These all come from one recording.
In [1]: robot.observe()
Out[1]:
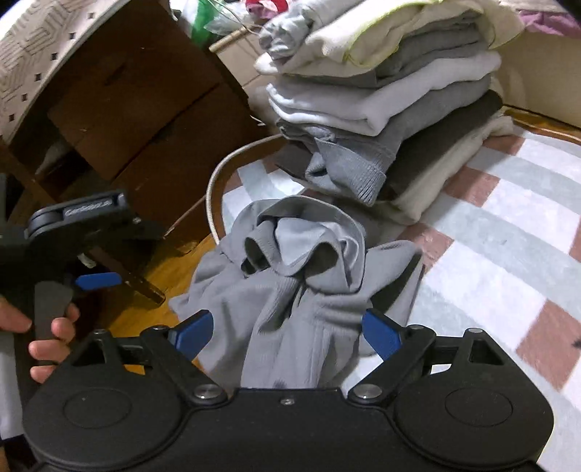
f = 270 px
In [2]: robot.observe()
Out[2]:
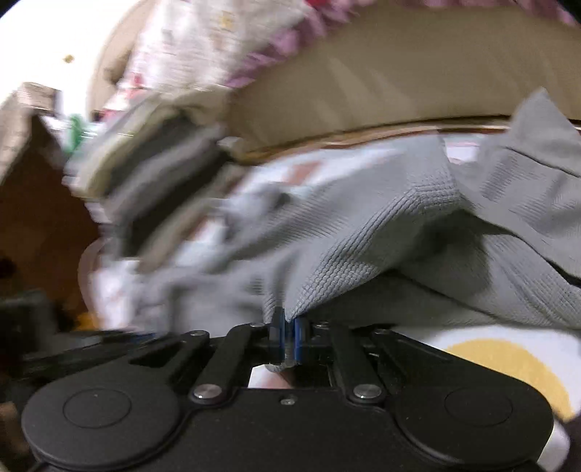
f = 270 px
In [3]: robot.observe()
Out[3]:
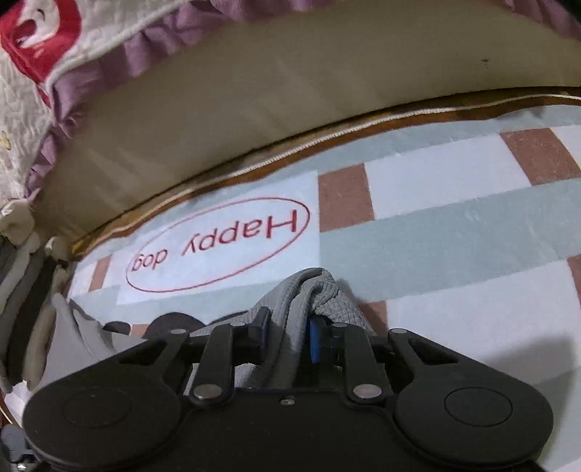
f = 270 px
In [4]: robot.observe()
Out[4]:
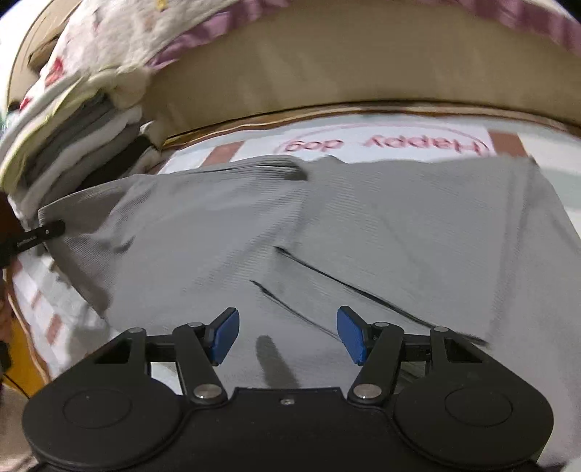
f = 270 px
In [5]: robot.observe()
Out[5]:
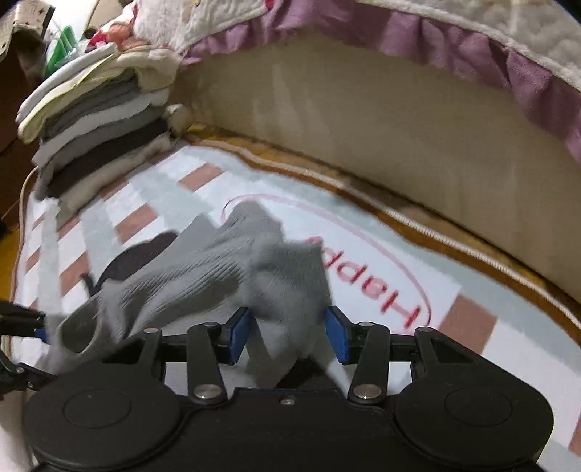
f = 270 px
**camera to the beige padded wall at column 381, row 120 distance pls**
approx. 25.4 centimeters

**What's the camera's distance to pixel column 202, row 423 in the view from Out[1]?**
approx. 4.6 centimeters

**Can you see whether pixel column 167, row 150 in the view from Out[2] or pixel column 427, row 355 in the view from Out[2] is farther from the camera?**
pixel column 167, row 150 in the view from Out[2]

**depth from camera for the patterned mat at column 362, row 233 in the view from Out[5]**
approx. 26.0 centimeters

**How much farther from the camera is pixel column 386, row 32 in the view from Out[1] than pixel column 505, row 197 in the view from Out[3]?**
3.1 centimeters

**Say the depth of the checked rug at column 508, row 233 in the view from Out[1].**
approx. 23.7 centimeters

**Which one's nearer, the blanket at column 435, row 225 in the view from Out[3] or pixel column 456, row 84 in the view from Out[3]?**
the blanket at column 435, row 225 in the view from Out[3]

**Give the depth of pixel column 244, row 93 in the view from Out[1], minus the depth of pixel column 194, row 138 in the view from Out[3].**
41.1 centimeters

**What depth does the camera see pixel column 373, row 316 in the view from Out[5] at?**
approx. 19.8 centimeters

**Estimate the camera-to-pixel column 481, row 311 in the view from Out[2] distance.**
approx. 13.6 centimeters

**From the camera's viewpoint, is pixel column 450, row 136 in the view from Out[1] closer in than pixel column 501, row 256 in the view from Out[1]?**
no

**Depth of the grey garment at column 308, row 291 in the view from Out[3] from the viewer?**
approx. 13.6 centimeters

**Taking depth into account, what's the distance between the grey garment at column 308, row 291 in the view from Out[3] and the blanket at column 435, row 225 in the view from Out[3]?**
approx. 9.3 centimeters

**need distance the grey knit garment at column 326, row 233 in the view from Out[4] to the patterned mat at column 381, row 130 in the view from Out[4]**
approx. 19.3 centimeters

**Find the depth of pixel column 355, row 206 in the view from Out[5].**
approx. 28.8 centimeters

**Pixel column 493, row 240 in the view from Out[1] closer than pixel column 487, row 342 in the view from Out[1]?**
no

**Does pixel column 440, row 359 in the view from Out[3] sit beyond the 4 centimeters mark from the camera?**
yes

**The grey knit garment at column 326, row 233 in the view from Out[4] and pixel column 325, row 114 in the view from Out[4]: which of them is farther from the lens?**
pixel column 325, row 114 in the view from Out[4]

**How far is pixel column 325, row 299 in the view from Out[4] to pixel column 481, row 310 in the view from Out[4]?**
approx. 11.1 centimeters

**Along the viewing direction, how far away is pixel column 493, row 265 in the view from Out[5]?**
approx. 19.9 centimeters

